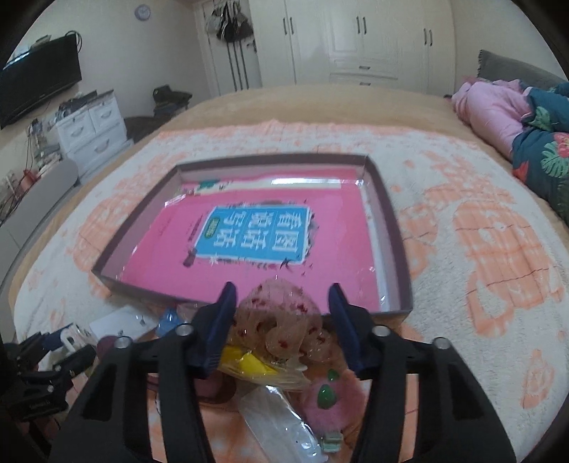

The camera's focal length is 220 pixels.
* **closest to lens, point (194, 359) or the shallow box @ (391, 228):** Point (194, 359)
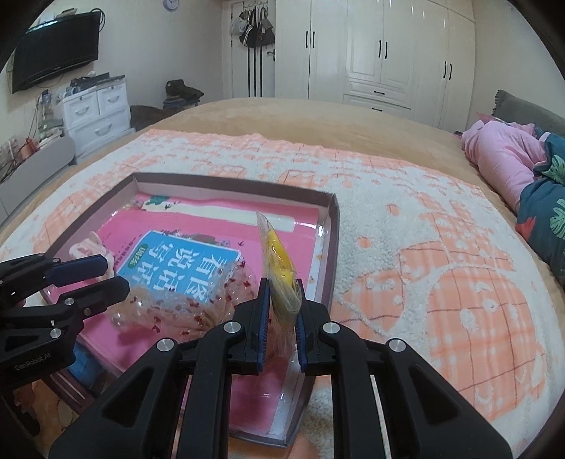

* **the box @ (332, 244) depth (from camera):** 18 centimeters
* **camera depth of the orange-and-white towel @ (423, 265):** 19 centimeters
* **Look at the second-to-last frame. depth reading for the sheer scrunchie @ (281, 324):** 10 centimeters
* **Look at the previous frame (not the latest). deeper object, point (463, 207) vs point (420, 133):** Point (420, 133)
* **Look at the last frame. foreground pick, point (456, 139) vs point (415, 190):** Point (415, 190)
